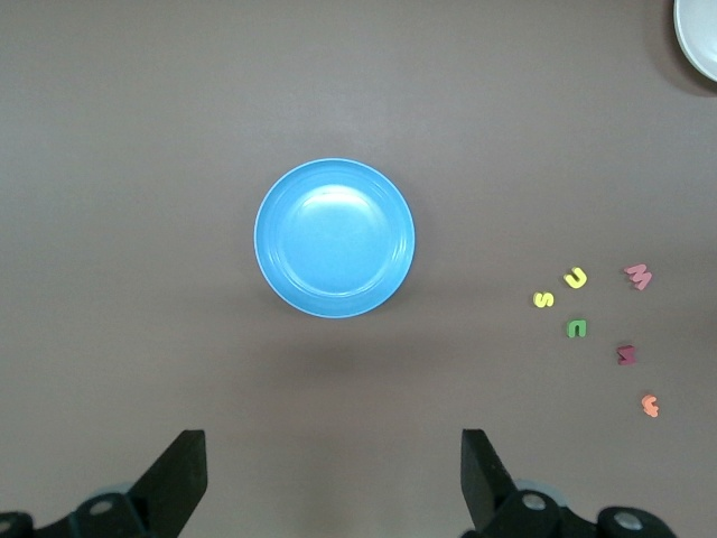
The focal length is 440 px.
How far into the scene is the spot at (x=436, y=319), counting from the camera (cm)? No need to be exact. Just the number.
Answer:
58
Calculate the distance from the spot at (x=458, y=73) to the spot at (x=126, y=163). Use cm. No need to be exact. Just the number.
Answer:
43
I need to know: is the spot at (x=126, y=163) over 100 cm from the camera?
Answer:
nope
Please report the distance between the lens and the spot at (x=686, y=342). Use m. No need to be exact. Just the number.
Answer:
0.59
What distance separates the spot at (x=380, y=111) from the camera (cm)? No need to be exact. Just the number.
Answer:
54
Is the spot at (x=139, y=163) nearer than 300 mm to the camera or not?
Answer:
nope
